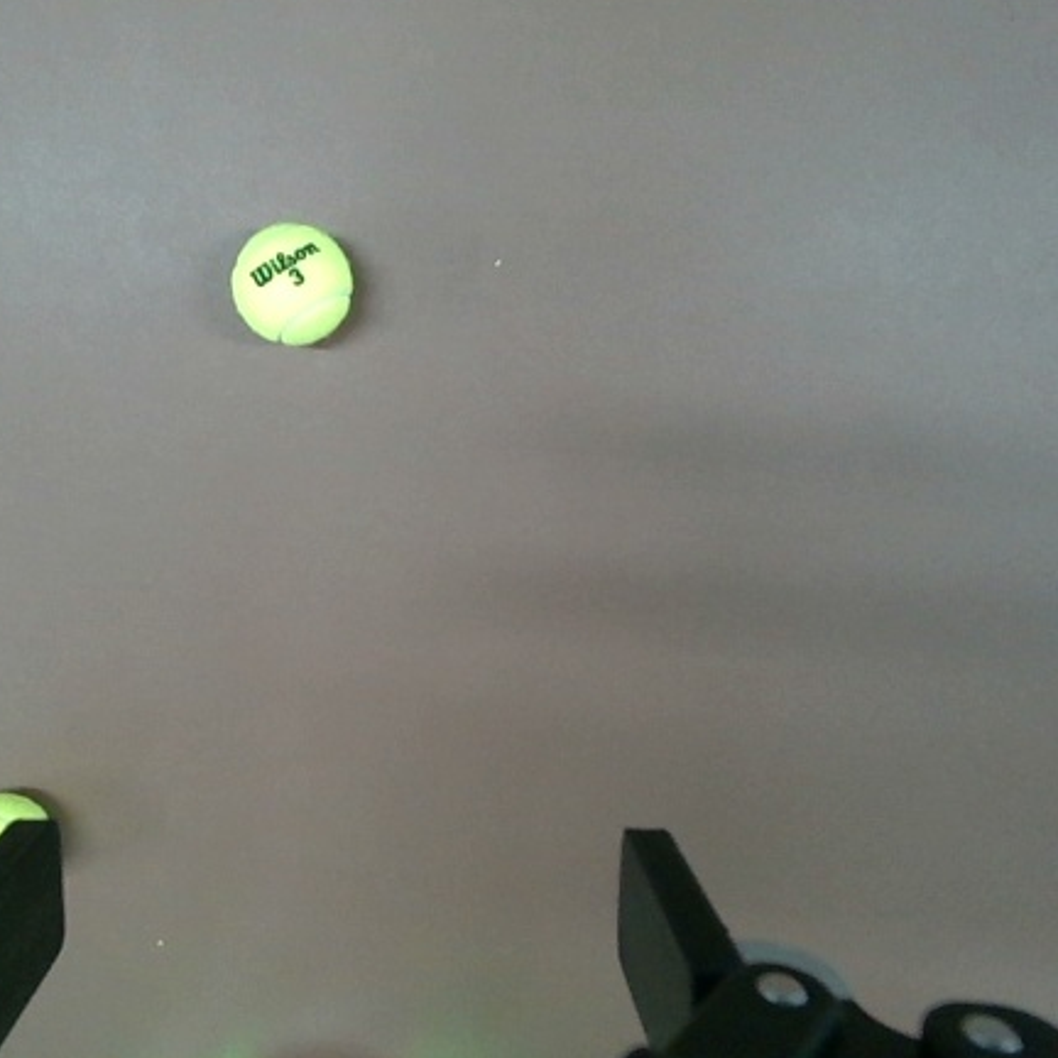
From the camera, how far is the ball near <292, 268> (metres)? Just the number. 0.528
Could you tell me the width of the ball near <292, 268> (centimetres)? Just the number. 6.8
